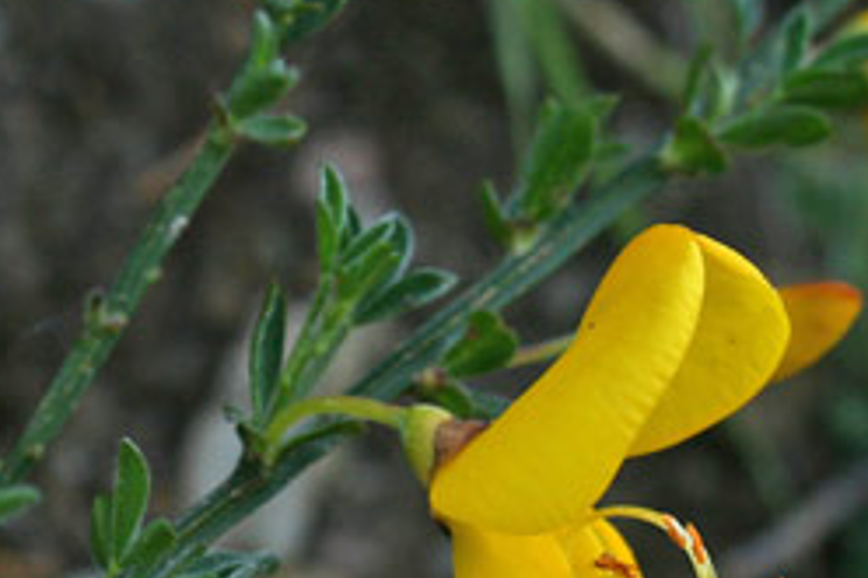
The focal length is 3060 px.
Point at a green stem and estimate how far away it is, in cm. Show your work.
Location: (120, 303)
Opposite edges: (5, 485), (229, 124)
Size in the image = sqrt((229 - 5)^2 + (485 - 124)^2) = 425 px
Actual size: about 1.9 cm
Depth = focal length * actual size / size in the image = 3060 * 1.9 / 425 = 13.7 cm
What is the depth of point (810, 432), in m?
0.296
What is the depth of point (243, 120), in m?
0.141
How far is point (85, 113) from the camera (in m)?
0.259
